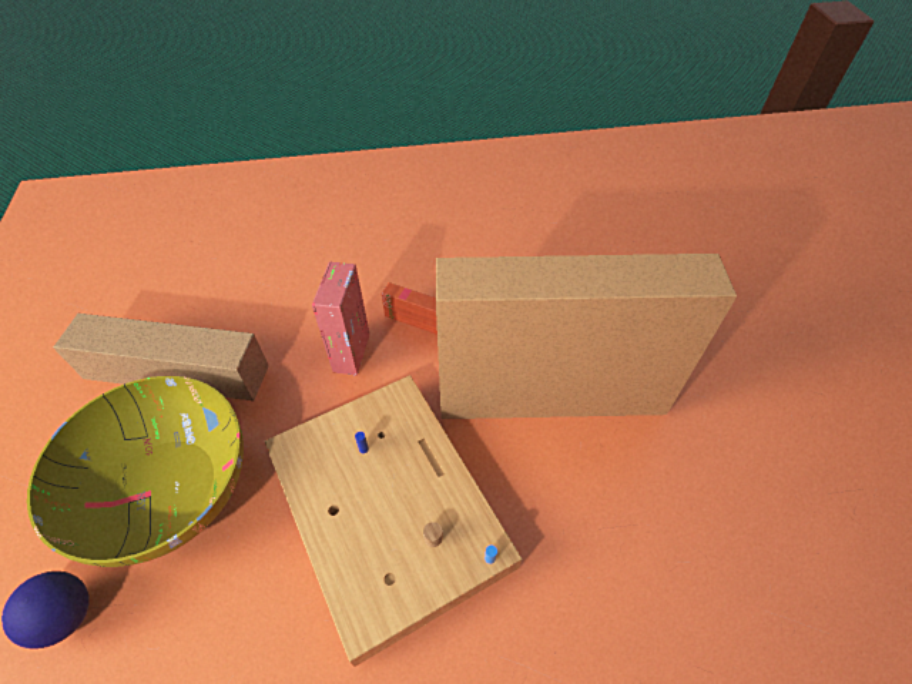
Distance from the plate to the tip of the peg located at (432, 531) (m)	0.013
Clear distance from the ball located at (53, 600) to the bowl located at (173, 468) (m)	0.009
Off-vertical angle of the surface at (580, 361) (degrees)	0
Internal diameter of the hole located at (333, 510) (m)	0.007
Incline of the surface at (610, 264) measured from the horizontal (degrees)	0
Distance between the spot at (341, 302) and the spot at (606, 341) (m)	0.185
